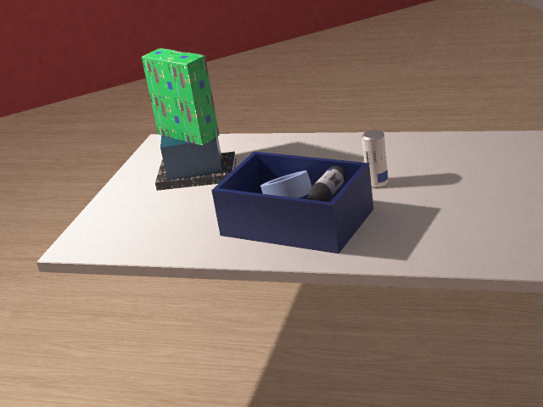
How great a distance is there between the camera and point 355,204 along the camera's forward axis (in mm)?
2017

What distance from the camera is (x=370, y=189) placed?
2.082 metres

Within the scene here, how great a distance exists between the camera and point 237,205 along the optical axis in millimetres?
2035

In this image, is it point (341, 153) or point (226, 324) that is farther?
point (226, 324)

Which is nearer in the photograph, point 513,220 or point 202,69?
point 513,220

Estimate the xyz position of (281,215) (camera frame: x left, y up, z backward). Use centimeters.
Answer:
(-2.1, -2.7, -198.9)

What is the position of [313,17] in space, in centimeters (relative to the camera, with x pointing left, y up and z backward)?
(-25.9, 114.9, -563.3)

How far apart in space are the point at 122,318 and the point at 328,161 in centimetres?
137.7

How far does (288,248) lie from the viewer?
201.2 cm

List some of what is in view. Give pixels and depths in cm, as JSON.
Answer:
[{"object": "box", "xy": [181, 95], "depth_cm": 224.3}, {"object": "can", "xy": [376, 157], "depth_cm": 215.8}]

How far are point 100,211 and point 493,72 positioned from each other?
2.961 meters

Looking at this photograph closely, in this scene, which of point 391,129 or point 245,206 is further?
point 391,129

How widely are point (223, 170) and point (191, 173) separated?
83mm

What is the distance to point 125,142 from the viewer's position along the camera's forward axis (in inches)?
179.80

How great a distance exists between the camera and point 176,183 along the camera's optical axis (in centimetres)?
234.4

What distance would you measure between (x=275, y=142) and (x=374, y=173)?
0.420m

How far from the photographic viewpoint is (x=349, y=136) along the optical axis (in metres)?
2.480

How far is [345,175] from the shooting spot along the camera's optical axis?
2.066 meters
